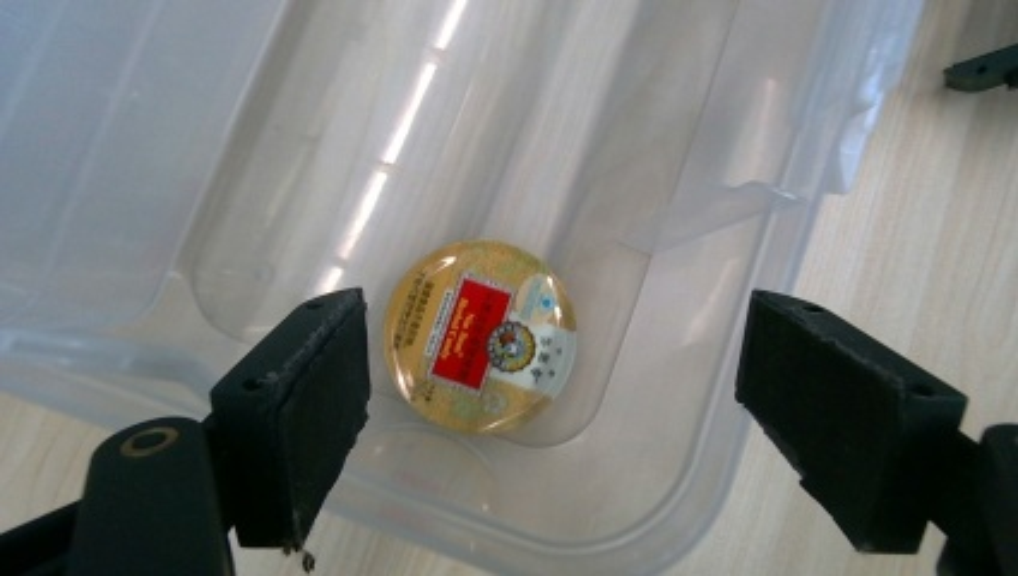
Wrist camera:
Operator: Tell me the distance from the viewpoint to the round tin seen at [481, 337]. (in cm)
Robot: 18.6 cm.
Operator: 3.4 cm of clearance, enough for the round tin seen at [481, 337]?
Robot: No.
